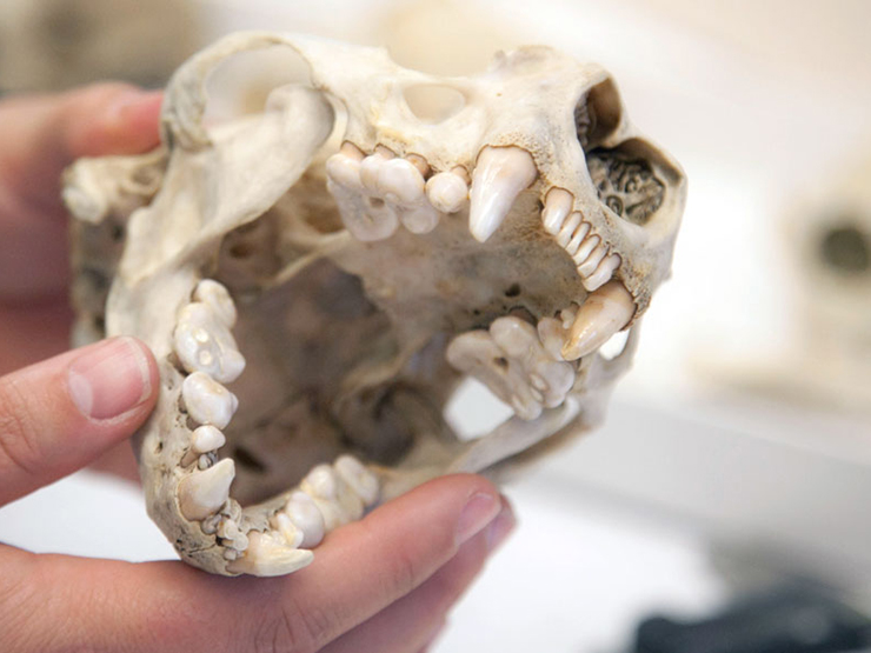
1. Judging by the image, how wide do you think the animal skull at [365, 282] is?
10.8 cm.
